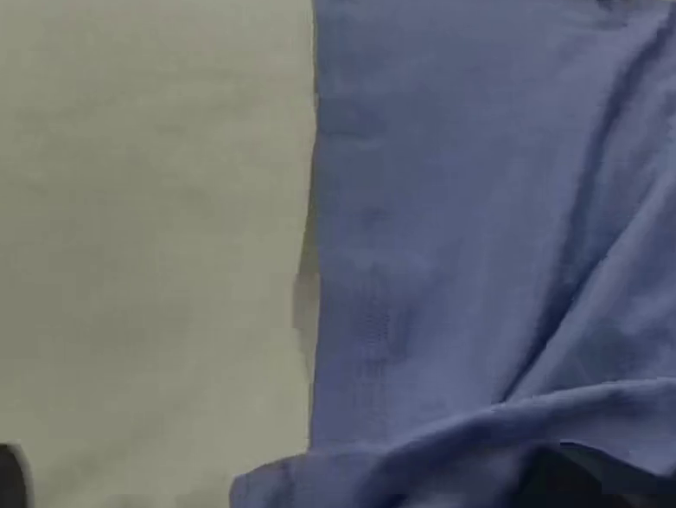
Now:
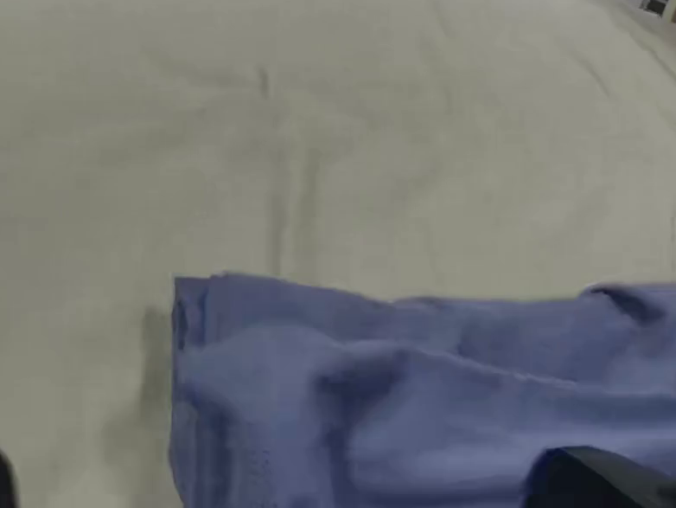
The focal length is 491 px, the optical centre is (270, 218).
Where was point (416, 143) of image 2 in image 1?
[522, 111]
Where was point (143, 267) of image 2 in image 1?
[207, 244]
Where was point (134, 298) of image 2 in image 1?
[193, 277]
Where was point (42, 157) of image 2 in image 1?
[112, 127]
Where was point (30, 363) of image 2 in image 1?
[76, 342]
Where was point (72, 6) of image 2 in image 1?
out of view
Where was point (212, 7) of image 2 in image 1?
out of view
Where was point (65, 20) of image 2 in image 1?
out of view
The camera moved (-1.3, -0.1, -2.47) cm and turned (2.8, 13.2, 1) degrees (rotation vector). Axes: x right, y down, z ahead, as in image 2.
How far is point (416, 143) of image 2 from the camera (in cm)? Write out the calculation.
Match in image 1: (522, 111)
Lens distortion: too large to triangulate
Estimated depth ≈ 29.6 cm
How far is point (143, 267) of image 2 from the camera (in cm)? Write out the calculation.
Match in image 1: (207, 244)
Lens distortion: small
With the camera's turn undone = (207, 244) rotated by (-2.8, -13.2, -1) degrees = (87, 273)
Disparity in x = 87 - 143 = -56 px
Pixels from centre = 87 - 270 = -183 px
Depth = (focal length * move right - pixels from centre * move ahead) / disparity = (491 * (-1.3) - (-183) * (-2.47)) / (-56) = (-638.3 - 452.01) / (-56) = -1090.31 / (-56) = 19.5 cm
